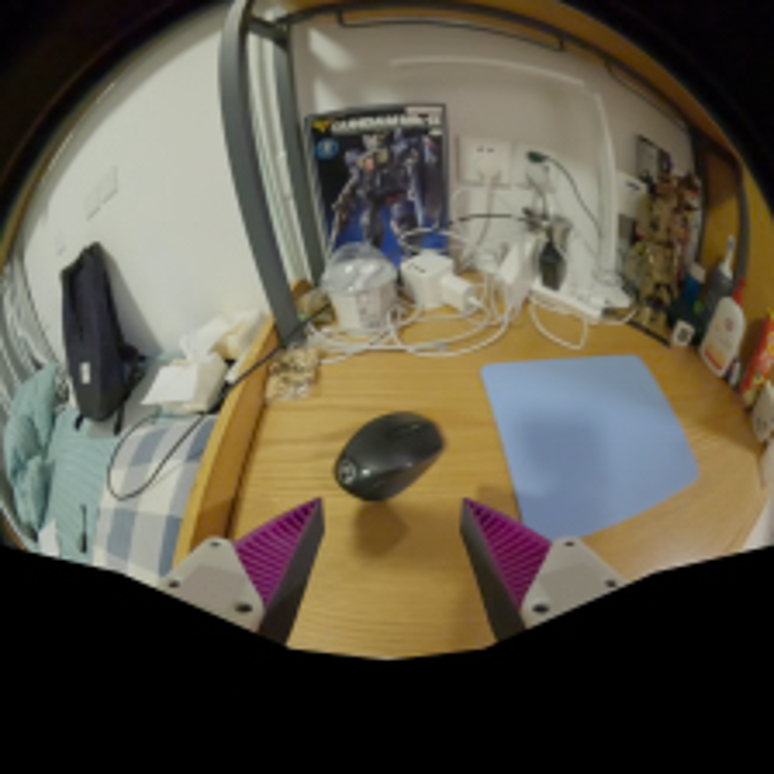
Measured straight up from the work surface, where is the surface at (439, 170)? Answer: It's 19.5 cm up.
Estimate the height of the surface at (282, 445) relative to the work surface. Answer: It's 0.0 cm up.
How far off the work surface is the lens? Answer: The camera is at 24.6 cm.
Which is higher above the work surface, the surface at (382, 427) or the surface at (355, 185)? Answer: The surface at (355, 185) is higher.
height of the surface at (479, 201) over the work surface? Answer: Its height is 13.1 cm.
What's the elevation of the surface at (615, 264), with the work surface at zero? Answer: It's 6.2 cm up.
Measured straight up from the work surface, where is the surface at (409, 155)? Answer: Its height is 22.1 cm.
